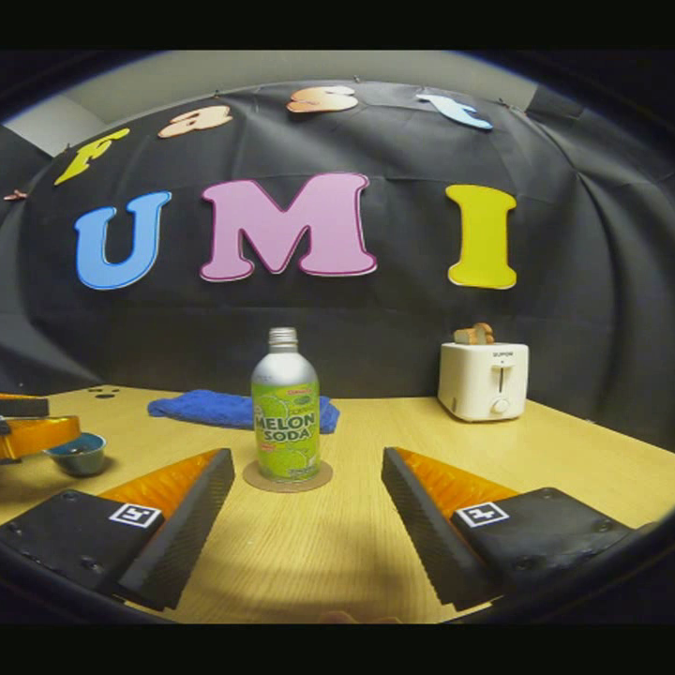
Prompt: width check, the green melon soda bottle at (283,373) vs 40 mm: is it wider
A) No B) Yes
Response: B

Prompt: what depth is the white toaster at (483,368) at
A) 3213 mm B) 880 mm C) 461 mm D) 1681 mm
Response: C

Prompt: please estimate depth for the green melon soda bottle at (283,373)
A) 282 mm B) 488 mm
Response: A

